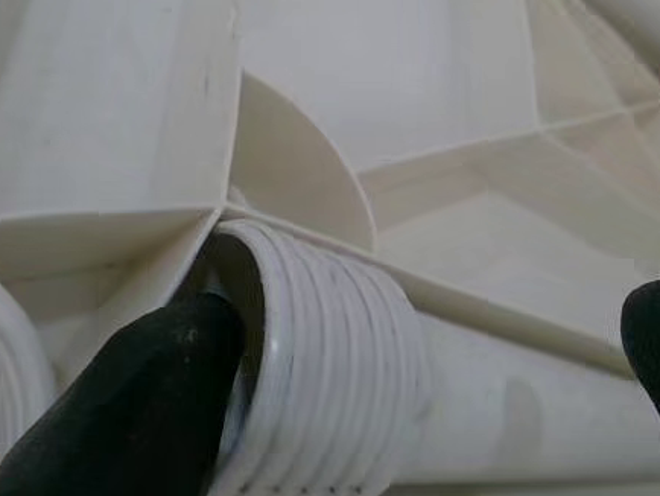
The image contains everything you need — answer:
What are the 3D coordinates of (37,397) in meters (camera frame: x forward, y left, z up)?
(0.095, 0.042, -0.022)

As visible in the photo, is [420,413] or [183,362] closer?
[183,362]

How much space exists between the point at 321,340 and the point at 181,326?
2.4 cm

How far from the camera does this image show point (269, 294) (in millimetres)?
95

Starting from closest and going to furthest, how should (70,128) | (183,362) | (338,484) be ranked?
1. (183,362)
2. (338,484)
3. (70,128)

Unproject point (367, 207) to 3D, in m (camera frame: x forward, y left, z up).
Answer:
(0.141, -0.008, 0.009)

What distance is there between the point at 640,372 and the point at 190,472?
2.64 inches

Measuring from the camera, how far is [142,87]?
0.534 ft

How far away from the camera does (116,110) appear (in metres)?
0.157

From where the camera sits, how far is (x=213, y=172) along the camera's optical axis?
12.2cm

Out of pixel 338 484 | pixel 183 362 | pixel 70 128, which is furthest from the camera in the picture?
pixel 70 128

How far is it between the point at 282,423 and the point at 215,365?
1.5cm

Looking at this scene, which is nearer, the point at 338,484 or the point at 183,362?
the point at 183,362

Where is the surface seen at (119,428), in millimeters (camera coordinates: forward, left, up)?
(67, 22, -19)

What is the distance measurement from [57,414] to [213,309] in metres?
0.025

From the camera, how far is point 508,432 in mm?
138

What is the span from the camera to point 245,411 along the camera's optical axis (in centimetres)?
9.3

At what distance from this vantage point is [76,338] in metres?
0.122

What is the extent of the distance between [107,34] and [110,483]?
0.435ft

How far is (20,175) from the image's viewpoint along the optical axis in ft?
0.448

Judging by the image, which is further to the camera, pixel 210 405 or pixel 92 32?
pixel 92 32

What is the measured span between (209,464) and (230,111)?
0.237 ft

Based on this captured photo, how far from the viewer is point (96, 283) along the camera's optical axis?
129 millimetres
